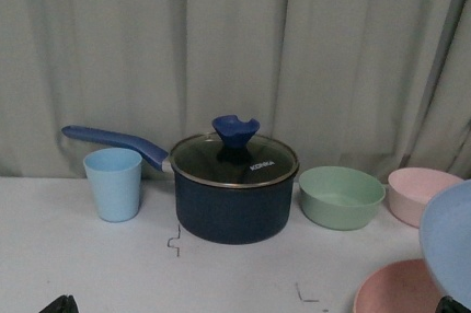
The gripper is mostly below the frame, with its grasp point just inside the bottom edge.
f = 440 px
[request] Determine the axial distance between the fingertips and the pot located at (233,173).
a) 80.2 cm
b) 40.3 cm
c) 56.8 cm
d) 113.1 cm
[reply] b) 40.3 cm
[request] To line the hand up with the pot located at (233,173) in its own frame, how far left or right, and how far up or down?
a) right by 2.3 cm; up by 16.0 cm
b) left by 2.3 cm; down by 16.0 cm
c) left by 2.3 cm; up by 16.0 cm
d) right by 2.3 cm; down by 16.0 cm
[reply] d) right by 2.3 cm; down by 16.0 cm
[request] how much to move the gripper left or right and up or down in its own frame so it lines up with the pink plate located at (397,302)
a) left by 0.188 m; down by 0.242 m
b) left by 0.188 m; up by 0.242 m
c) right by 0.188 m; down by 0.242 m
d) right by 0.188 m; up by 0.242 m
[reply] c) right by 0.188 m; down by 0.242 m
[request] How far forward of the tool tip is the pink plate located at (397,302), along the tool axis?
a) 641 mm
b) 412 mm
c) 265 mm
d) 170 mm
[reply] c) 265 mm
